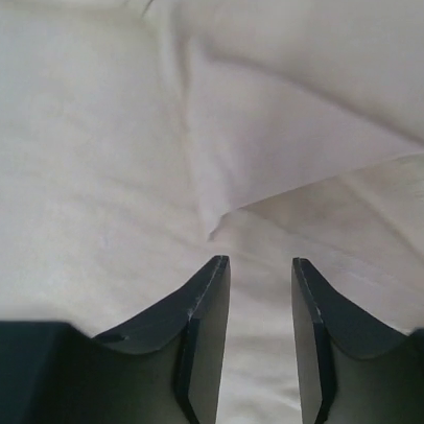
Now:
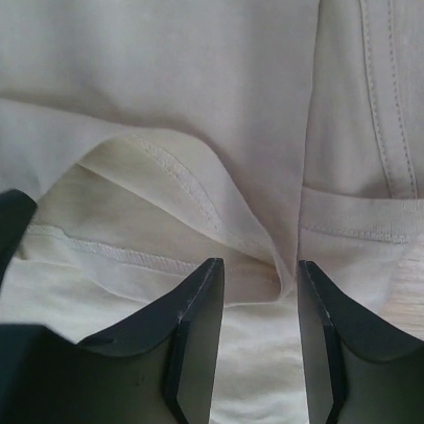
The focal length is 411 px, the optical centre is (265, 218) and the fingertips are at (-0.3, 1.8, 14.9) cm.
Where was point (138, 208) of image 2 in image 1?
[370, 223]
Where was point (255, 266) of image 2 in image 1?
out of view
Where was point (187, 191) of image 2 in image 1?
out of view
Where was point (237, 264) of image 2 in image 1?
out of view
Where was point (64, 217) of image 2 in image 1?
[287, 213]
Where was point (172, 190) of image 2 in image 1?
[418, 219]
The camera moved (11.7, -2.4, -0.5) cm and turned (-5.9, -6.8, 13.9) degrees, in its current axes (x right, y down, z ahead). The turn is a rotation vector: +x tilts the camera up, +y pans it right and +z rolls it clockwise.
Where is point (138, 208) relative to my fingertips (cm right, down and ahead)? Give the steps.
In image 1: (370, 223)
Lens distortion: small
Corrected for the turn = (370, 223) rotated by (5.9, 6.8, -13.9) degrees = (417, 148)
Disparity in x = 417 − 138 = 279 px
Pixels from centre = 417 − 265 = 152 px
Depth = (focal length × move right − pixels from centre × move ahead) / disparity = (411 × 11.7 − 152 × (-0.5)) / 279 = (4808.7 − (-76)) / 279 = 4884.7 / 279 = 17.5 cm
Right of the camera = (x − centre x) × depth / focal length = (138 − 265) × 17.5 / 411 = -5.4 cm
Down from the camera = (y − centre y) × depth / focal length = (208 − 218) × 17.5 / 411 = -0.4 cm
From the fingertips = (right, down, depth) − fingertips = (-5.4, -0.4, 17.5) − (-0.3, 1.8, 14.9) = (-5.1, -2.2, 2.6) cm
Would closing now pinch that exact spot? no
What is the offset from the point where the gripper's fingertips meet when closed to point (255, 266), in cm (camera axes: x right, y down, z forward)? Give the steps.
In image 1: out of view, so can't triangulate
Depth ≈ 17.5 cm
Right of the camera = (x − centre x) × depth / focal length = (255 − 265) × 17.5 / 411 = -0.4 cm
Down from the camera = (y − centre y) × depth / focal length = (266 − 218) × 17.5 / 411 = 2.0 cm
From the fingertips = (right, down, depth) − fingertips = (-0.4, 2.0, 17.5) − (-0.3, 1.8, 14.9) = (-0.1, 0.2, 2.6) cm
Would closing now pinch that exact spot? no
